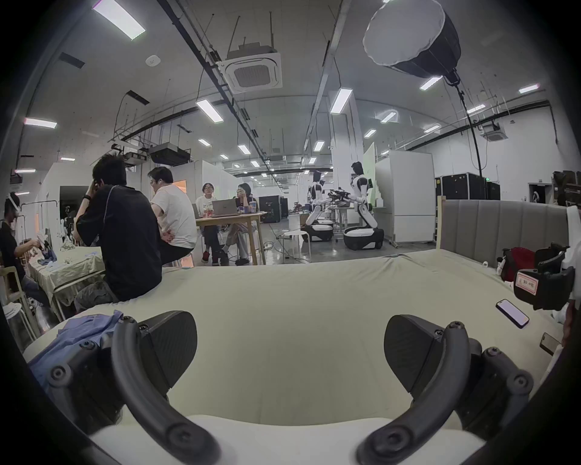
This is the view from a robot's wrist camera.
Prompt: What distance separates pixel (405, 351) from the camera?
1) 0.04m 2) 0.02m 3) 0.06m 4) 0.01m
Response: 3)

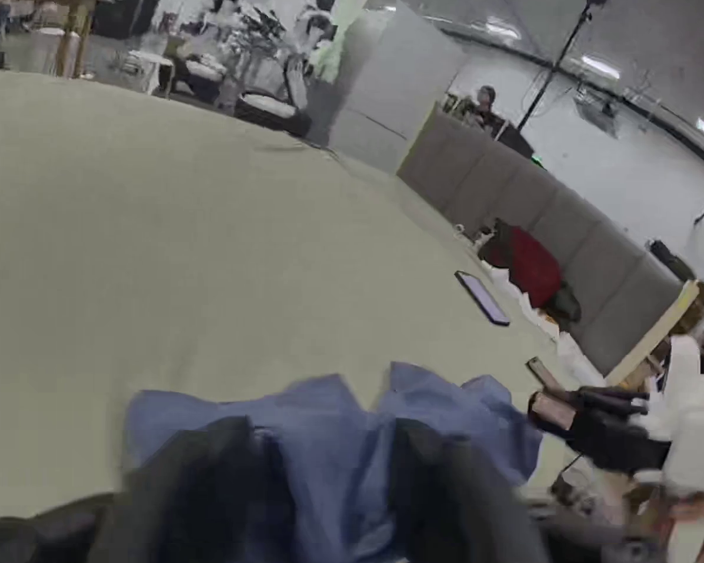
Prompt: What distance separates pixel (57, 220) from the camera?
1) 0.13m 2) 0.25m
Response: 2)

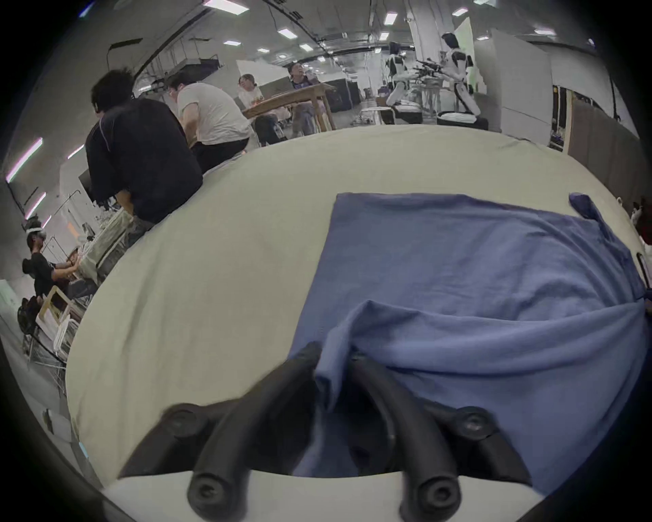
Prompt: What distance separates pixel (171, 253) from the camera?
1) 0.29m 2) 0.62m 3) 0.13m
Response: 1)

